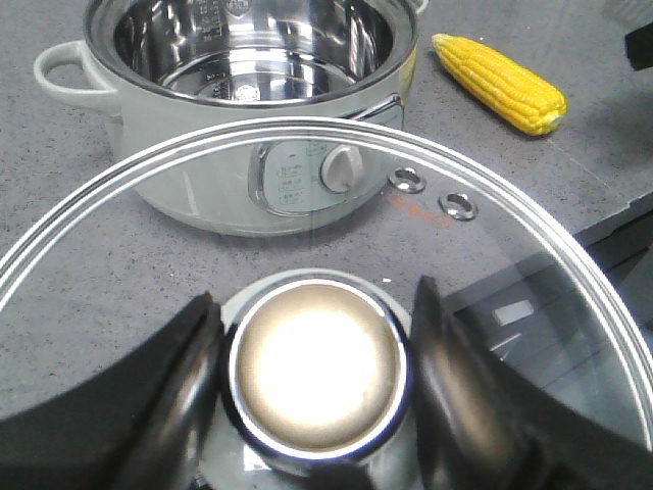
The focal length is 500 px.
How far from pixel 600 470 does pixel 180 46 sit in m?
0.47

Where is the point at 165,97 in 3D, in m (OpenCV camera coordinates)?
(-0.095, -0.074, 0.297)

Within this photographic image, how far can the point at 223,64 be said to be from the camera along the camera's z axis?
489 millimetres

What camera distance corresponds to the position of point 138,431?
0.234ft

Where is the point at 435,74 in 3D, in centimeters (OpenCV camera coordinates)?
(12.6, -17.3, 58.7)

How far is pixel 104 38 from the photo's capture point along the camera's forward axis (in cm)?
34.2

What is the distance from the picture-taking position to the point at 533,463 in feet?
0.22

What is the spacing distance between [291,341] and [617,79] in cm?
63.2

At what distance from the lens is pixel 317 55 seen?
19.19 inches

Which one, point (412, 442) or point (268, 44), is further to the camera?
point (268, 44)

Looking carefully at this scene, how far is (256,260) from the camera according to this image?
38.4 cm

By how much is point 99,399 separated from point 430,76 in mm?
566

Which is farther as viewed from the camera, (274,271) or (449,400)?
(274,271)

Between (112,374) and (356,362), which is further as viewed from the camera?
(356,362)

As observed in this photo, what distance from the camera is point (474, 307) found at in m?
0.38

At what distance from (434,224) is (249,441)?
13.52 inches

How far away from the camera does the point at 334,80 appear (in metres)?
0.48

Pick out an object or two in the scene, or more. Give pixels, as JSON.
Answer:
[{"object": "glass lid", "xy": [490, 256]}]
